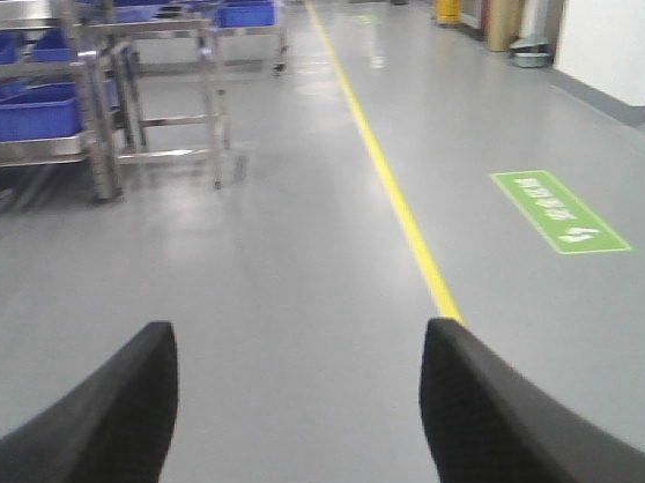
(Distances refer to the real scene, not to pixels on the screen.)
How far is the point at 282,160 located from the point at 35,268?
1.343 meters

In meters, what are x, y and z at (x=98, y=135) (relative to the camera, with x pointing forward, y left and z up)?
(2.470, 0.982, 0.465)

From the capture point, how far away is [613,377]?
5.049 feet

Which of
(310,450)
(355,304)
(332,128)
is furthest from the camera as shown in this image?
(332,128)

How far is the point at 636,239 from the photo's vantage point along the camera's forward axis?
2.154 meters

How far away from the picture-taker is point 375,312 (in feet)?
5.918

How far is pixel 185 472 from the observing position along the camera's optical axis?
1309 millimetres

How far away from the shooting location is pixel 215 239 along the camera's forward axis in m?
2.255

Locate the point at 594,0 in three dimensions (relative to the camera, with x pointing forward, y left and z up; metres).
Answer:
(3.494, -1.654, 1.469)

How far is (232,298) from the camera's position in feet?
6.207

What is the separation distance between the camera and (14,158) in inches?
92.57

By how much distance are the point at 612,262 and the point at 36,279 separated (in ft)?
6.642

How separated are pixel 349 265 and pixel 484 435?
1.963 metres

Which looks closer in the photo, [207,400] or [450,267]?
[207,400]

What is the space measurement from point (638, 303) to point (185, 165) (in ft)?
6.961

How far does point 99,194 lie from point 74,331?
987mm

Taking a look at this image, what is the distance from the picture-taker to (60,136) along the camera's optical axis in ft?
7.678

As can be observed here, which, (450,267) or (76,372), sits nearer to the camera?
(76,372)

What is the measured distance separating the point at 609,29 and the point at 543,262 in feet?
6.906

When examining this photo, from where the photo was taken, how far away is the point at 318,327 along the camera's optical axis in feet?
5.730

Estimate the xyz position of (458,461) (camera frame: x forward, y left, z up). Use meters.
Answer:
(0.103, -0.024, -0.038)

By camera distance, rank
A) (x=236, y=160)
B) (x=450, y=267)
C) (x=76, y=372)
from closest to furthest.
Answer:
1. (x=76, y=372)
2. (x=450, y=267)
3. (x=236, y=160)

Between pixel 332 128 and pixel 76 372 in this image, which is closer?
pixel 76 372
